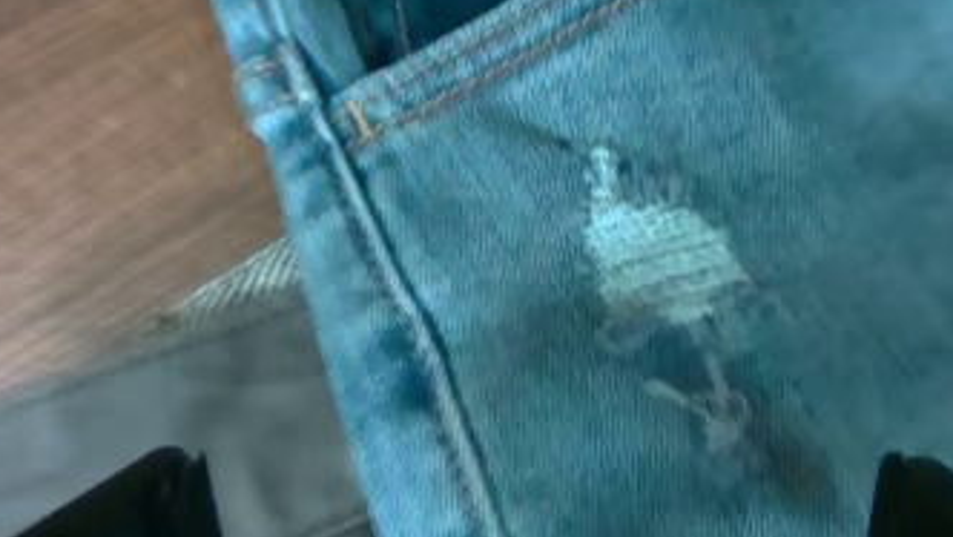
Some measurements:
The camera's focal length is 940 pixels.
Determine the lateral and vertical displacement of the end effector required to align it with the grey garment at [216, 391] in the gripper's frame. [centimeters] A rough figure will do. left 5 cm, then down 2 cm
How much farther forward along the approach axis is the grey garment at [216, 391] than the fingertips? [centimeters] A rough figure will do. 4 cm
